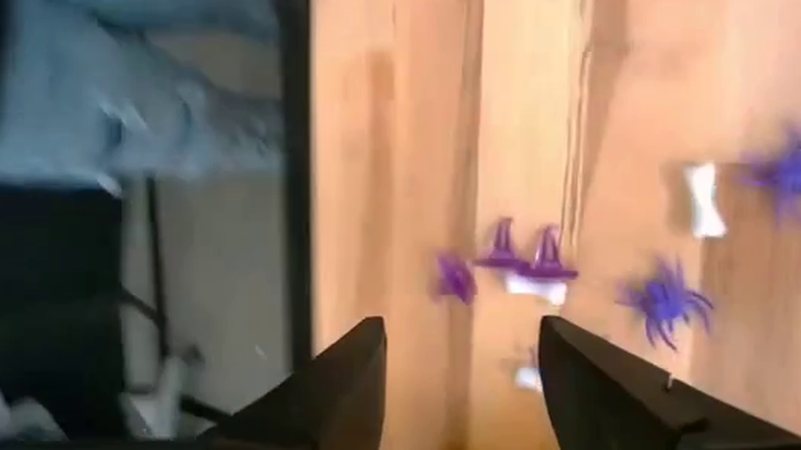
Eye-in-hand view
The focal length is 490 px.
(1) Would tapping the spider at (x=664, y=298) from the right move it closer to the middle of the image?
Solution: yes
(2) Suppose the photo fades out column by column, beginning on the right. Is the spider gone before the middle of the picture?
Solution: yes
